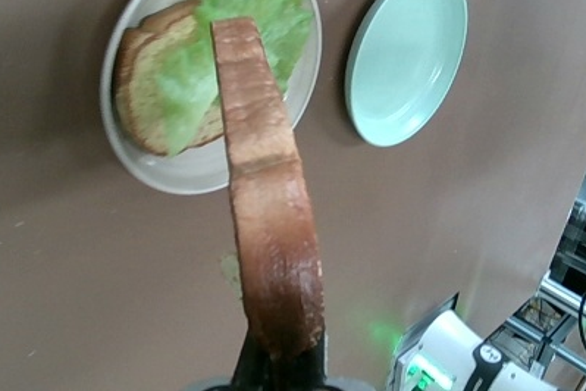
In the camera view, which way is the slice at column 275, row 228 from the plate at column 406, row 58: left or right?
left
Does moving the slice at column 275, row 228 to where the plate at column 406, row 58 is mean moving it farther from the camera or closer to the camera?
farther
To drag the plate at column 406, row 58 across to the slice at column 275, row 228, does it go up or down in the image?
down
